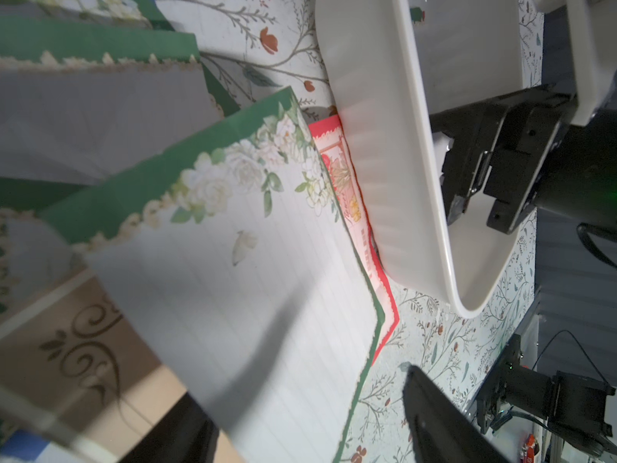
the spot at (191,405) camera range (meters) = 0.07
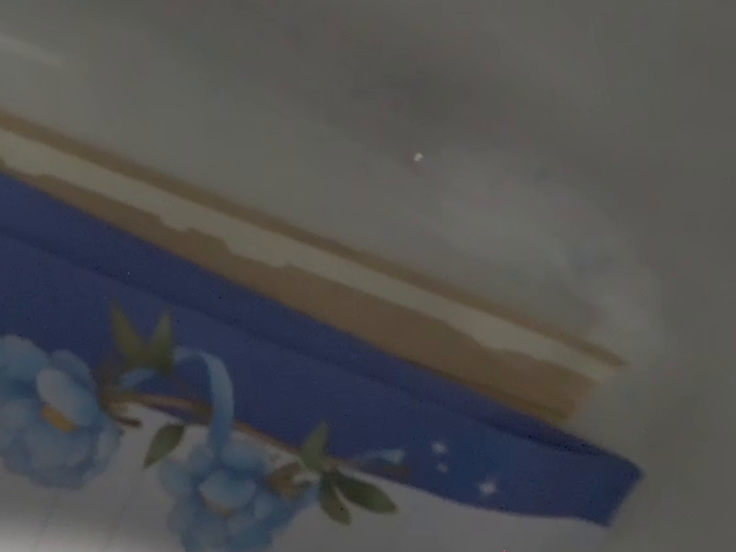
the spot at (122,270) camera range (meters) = 0.08
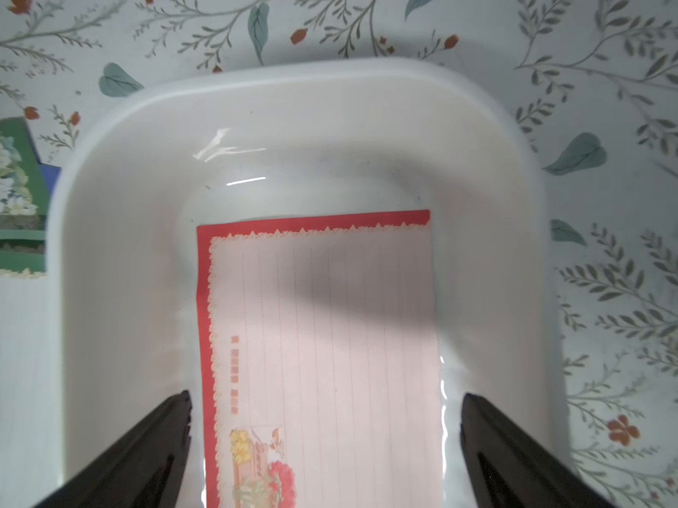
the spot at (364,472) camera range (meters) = 0.15
